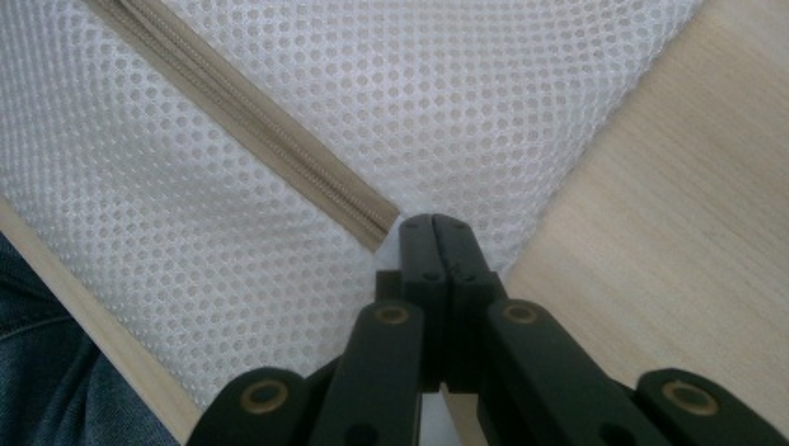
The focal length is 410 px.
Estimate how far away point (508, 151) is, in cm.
11.1
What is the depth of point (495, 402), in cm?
6.5
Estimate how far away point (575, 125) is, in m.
0.11
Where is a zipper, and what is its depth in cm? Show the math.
Position in the image: (252, 121)
Endpoints: (226, 129), (259, 91)
Size in pixels = sqrt((259 - 226)**2 + (129 - 91)**2) = 50 px
True size ~ 1.5 cm
Depth = focal length * true size / size in pixels = 410 * 1.5 / 50 = 12.3 cm
